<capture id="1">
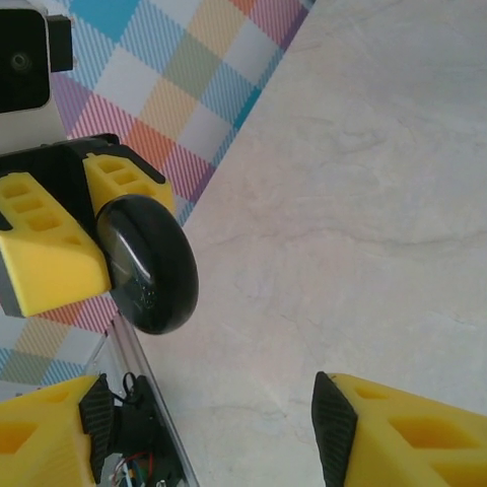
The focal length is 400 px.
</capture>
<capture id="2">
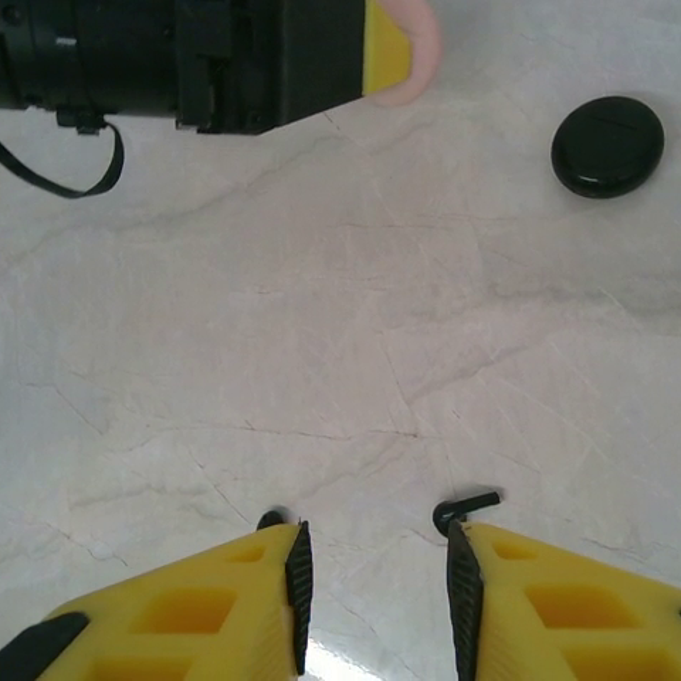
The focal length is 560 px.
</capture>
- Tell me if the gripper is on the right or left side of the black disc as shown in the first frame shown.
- right
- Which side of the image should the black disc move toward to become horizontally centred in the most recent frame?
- left
